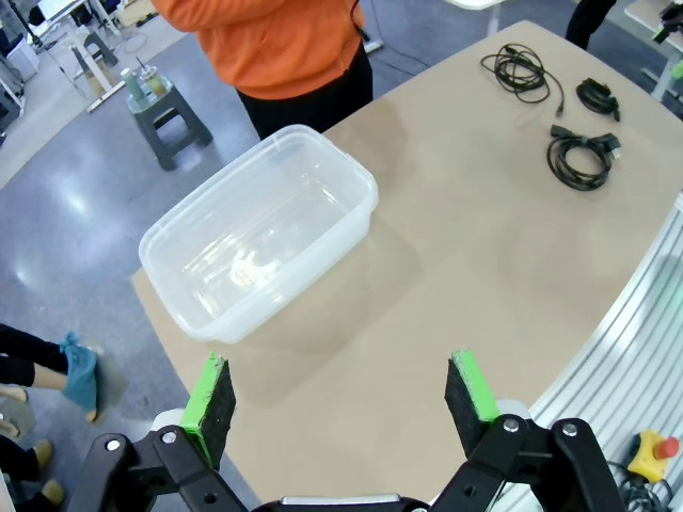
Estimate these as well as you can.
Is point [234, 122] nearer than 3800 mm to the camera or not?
yep

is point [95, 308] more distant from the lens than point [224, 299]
yep

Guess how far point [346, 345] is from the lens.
543 mm

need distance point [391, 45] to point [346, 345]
2329 mm

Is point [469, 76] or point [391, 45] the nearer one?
point [469, 76]

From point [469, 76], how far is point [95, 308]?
1879 mm

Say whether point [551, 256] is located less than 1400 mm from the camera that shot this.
yep

